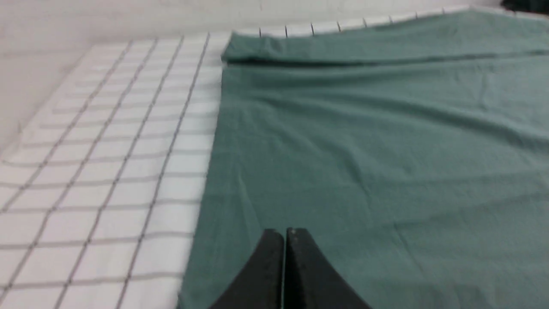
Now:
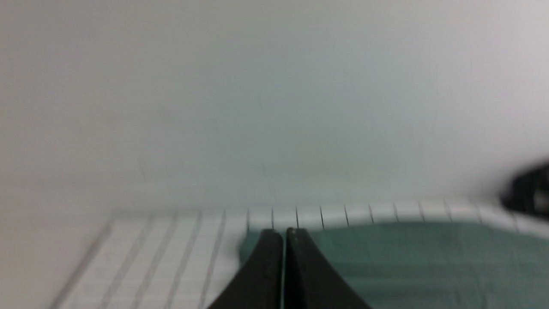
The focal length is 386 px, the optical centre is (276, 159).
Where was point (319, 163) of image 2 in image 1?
out of view
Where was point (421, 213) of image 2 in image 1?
[415, 15]
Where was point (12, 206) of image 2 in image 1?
out of view
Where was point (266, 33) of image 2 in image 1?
out of view
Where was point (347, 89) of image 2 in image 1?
out of view
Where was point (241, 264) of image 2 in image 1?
[227, 60]
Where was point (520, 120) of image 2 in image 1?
out of view
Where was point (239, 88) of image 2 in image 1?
out of view
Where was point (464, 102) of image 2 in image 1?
out of view
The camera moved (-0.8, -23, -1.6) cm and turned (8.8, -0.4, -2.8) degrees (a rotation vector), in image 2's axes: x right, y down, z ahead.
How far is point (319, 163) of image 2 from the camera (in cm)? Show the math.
In image 1: out of view, so can't triangulate
Estimated depth ≈ 73.1 cm
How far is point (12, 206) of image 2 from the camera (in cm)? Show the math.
In image 1: out of view, so can't triangulate
Estimated depth ≈ 76.6 cm
